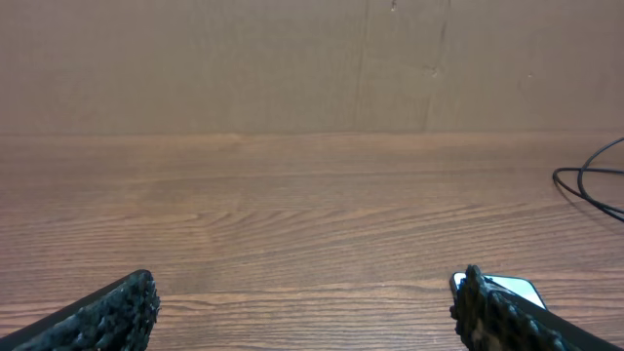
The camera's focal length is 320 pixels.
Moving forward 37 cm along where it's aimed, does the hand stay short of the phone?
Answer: No
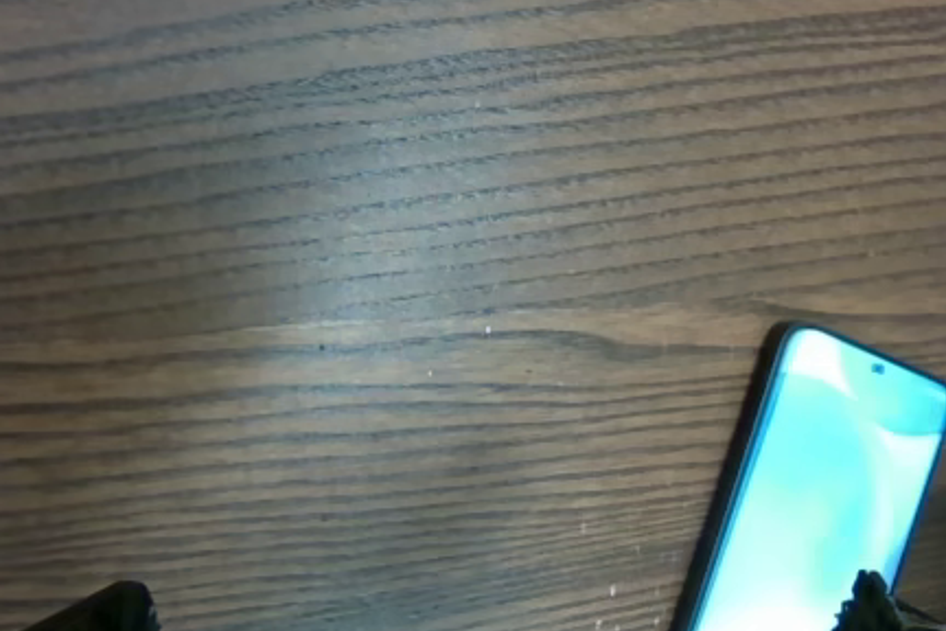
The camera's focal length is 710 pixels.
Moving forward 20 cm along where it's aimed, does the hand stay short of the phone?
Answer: No
